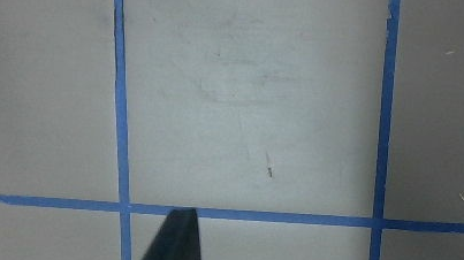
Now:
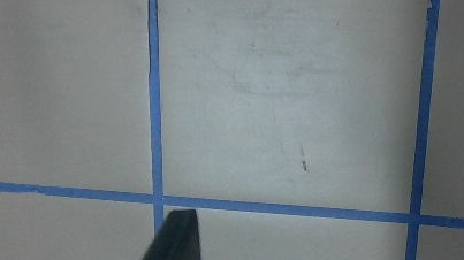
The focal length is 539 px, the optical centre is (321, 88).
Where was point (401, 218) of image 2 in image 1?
[364, 222]
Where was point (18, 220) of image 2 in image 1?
out of view
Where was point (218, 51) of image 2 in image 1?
[184, 60]
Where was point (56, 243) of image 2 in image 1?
[21, 253]
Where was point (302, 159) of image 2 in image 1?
[267, 166]
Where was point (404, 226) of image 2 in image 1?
[368, 230]
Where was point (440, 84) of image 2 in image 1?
[400, 92]
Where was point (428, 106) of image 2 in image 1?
[390, 113]
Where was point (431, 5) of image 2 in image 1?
[390, 16]
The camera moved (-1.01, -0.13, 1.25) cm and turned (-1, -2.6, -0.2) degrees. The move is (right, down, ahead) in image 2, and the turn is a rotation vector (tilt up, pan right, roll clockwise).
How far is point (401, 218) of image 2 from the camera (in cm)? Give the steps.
Same point in image 1: (364, 222)
Lens distortion: small
Without the rotation = (364, 222) rotated by (1, 2.6, 0.2) degrees = (388, 213)
Parallax in x = 388 - 401 = -13 px
Pixels from centre = 388 - 321 = 67 px
Depth = (focal length * move right - pixels from centre * move ahead) / parallax = (539 * (-1.01) - 67 * 1.25) / (-13) = (-544.39 - 83.75) / (-13) = -628.14 / (-13) = 48.3 cm
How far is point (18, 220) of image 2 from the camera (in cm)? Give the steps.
Same point in image 1: out of view, so can't triangulate
Depth: about 52.5 cm
